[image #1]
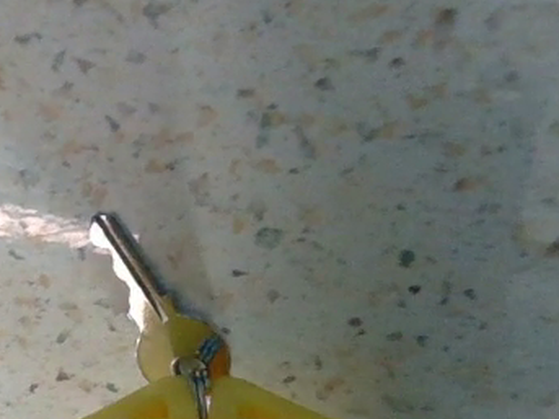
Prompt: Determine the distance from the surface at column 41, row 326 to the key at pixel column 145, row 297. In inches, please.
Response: ~0.7 inches

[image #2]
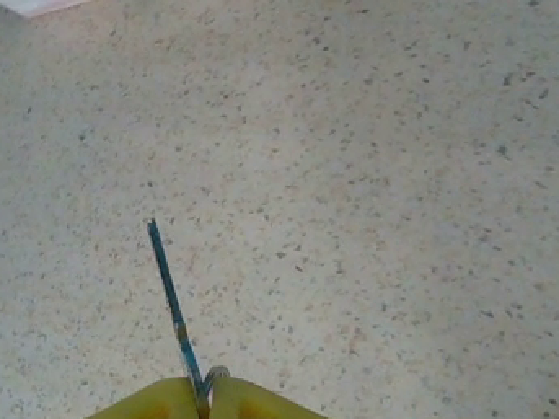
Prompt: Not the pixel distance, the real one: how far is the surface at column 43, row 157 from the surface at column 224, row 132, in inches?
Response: ~5.8 inches

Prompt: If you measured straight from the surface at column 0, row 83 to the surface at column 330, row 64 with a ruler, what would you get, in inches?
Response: ~10.7 inches

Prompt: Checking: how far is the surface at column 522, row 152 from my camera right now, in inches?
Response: ~10.9 inches

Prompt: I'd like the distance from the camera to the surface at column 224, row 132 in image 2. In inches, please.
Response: ~13.8 inches

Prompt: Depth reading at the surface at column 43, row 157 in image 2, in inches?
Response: ~16.5 inches

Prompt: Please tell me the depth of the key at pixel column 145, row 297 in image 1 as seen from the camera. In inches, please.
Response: ~3.6 inches

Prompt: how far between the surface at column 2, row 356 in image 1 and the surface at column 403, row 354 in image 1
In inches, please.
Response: ~2.4 inches

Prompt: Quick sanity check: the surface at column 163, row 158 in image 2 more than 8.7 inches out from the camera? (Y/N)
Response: Y

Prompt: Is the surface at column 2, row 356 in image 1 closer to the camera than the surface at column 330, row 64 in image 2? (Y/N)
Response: Y

